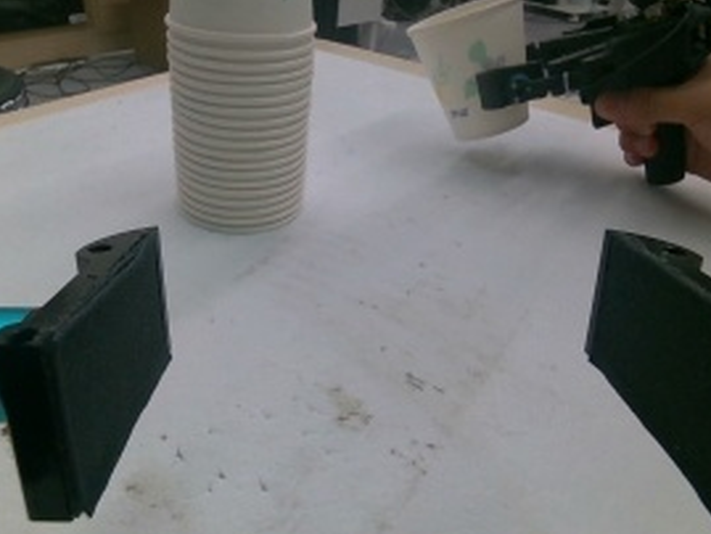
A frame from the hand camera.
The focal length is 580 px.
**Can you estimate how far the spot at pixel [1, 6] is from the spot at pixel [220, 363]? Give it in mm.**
2658 millimeters

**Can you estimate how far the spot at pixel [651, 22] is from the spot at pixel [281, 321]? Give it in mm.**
271 millimeters

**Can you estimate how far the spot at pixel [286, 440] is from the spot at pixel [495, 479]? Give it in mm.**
71 millimeters

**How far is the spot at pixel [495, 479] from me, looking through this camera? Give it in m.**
0.19 meters

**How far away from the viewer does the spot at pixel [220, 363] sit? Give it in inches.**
9 inches

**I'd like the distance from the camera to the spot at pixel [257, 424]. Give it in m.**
0.20 meters

